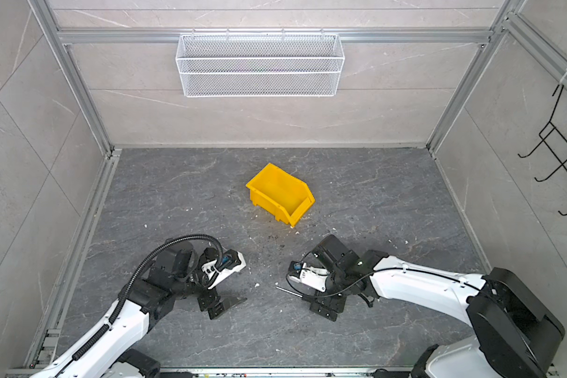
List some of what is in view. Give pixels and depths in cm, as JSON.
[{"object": "yellow plastic bin", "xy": [274, 190], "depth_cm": 109.3}, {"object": "white wire mesh basket", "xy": [199, 56], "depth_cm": 94.2}]
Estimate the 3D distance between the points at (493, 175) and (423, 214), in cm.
21.4
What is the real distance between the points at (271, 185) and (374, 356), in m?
0.537
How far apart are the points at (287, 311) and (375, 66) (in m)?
0.748
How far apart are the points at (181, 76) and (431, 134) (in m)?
0.908
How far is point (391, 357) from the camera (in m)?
0.797
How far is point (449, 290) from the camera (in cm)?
49.8
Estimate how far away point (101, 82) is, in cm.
107.2
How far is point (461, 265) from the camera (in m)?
0.945
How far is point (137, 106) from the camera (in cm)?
113.9
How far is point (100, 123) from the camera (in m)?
1.179
